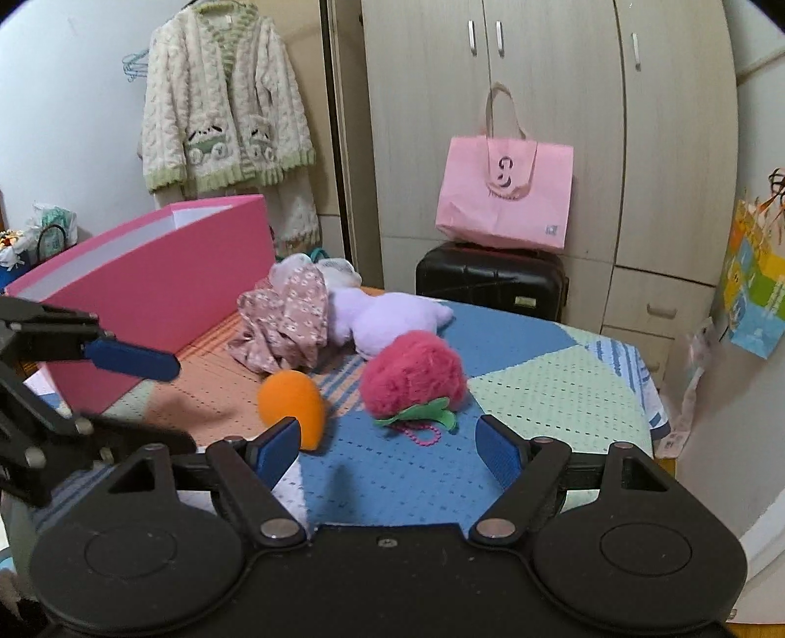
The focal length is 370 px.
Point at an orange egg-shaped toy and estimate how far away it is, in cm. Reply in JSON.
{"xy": [293, 404], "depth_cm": 20.0}
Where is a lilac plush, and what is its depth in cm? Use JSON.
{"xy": [388, 319], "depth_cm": 26.9}
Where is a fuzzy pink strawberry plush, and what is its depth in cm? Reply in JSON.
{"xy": [413, 374], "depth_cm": 19.3}
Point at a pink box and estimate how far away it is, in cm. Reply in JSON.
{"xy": [162, 290], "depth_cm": 28.1}
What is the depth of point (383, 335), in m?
0.260
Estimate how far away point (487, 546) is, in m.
0.052
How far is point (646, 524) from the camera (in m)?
0.047
